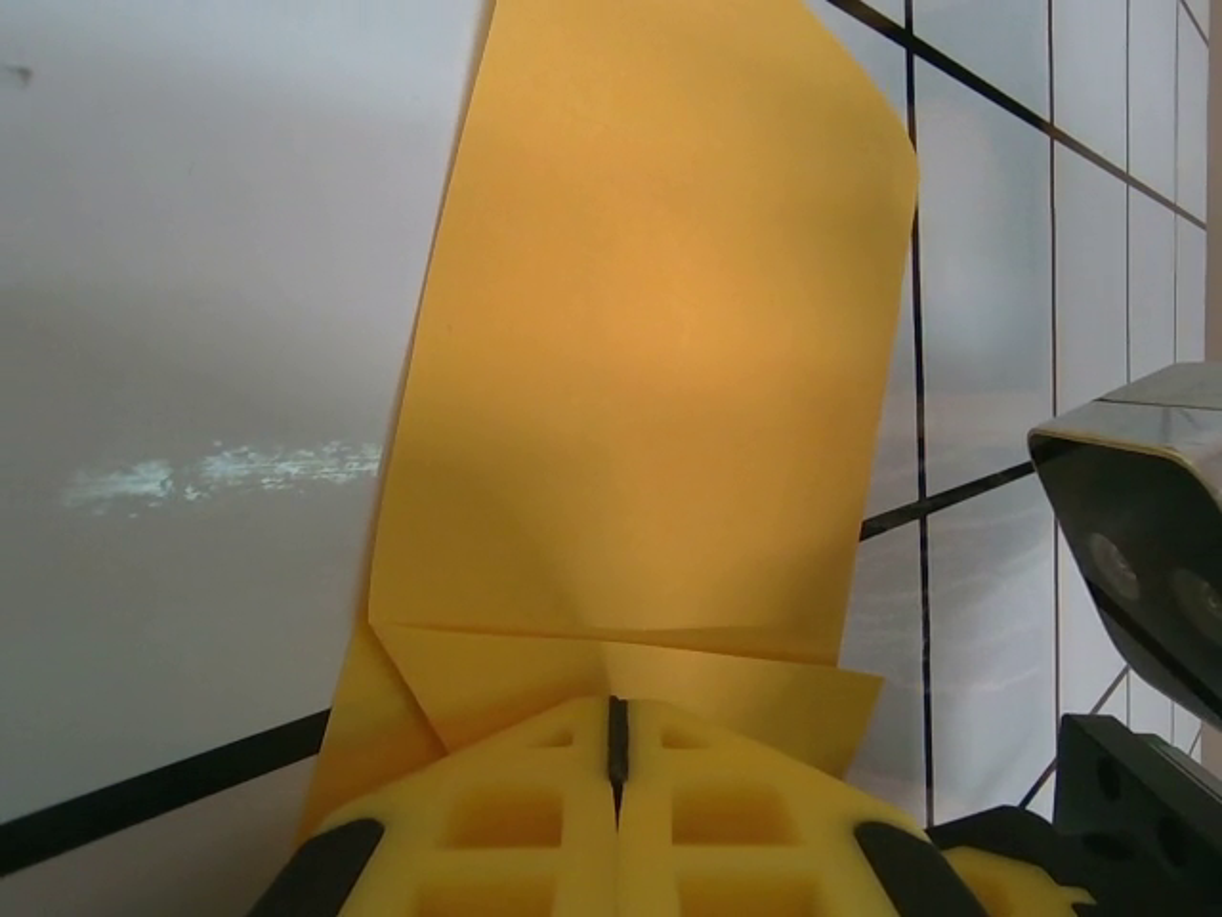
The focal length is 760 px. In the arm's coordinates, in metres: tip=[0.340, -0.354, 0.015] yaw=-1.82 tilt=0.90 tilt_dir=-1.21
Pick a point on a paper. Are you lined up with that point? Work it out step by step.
Paper: pixel (650, 344)
Where the gripper would land if lowered straight down: (586, 726)
Offset right in the image ≈ 0.011 m
Offset up in the image ≈ 0.051 m
Image right, in the arm's axes = (cos(yaw), sin(yaw)) = (cos(-1.82), sin(-1.82)) = (-0.247, -0.969)
Image up, in the arm's axes = (-sin(yaw), cos(yaw)) = (0.969, -0.247)
Move = offset right × image right + offset up × image up = 0.011 × (-0.247, -0.969) + 0.051 × (0.969, -0.247) = (0.047, -0.023) m
New position = tip + move = (0.340, -0.354) + (0.047, -0.023) = (0.387, -0.377) m
Length of the move = √(0.047² + (-0.023)²) = 0.052 m
Lined up (within 0.02 m)? 0.052 ≥ 0.02, so no
